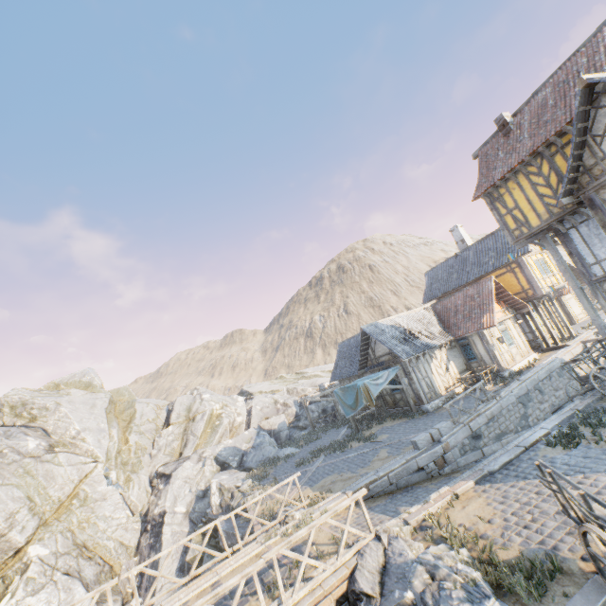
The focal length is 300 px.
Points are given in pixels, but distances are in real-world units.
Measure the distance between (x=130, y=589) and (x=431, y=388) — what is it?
69.3ft

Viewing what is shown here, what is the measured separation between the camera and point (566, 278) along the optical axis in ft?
46.5

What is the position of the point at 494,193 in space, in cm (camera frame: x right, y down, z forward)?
(966, -551, 1526)

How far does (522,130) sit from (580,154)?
508 cm

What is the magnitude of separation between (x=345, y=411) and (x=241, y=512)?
10.6 metres

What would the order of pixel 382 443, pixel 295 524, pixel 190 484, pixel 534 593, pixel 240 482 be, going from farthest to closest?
pixel 190 484 > pixel 240 482 > pixel 382 443 > pixel 295 524 > pixel 534 593

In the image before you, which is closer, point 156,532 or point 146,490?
point 156,532

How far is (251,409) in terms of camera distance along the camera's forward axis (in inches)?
1164

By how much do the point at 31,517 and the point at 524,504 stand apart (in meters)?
24.0

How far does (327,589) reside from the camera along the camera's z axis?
677cm

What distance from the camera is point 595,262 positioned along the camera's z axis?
12883mm

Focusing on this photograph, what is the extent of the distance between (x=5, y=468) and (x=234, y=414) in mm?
15065

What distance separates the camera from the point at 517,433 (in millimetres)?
15008

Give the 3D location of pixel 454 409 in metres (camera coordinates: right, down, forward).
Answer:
(8.47, 5.94, 16.89)

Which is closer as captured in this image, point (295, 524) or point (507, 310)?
point (295, 524)

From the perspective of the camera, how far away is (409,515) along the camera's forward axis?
8.24 metres

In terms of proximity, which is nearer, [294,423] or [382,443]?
[382,443]

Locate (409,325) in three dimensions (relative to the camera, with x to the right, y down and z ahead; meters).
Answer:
(7.92, 1.65, 22.53)

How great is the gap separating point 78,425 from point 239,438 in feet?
38.8

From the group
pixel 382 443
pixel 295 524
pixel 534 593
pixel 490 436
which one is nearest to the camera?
pixel 534 593

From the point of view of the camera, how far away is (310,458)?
17.6 m

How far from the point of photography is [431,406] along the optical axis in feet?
60.6

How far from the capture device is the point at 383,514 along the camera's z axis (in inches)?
380
